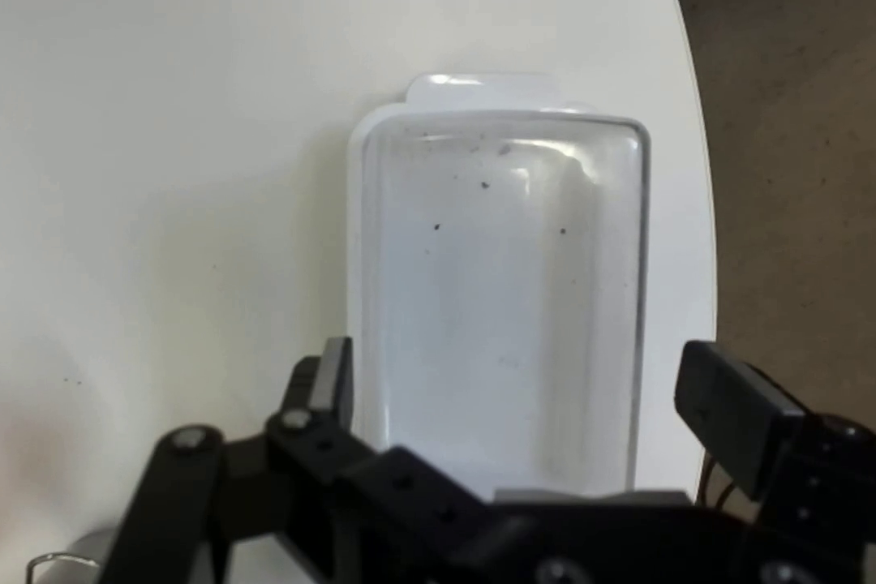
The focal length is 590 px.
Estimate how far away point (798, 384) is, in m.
1.062
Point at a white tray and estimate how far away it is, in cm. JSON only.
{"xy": [495, 181], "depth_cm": 23.6}
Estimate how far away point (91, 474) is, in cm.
26.9
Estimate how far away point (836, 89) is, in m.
0.989
